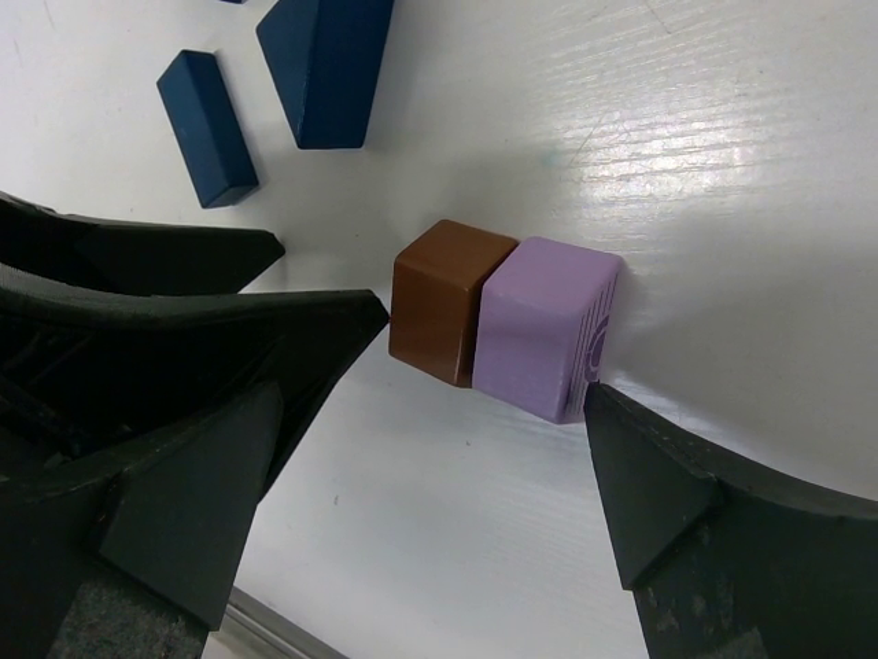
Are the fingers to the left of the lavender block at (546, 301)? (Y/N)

Y.

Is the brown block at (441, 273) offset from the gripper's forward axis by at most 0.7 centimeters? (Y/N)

N.

